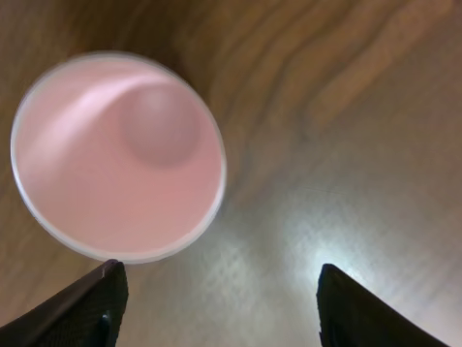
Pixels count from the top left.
> In this picture, the pink cup is left of the gripper or right?
a) right b) left
b)
> Give me the depth of the pink cup.
a) 31.4 cm b) 10.5 cm c) 18.1 cm d) 6.0 cm
c)
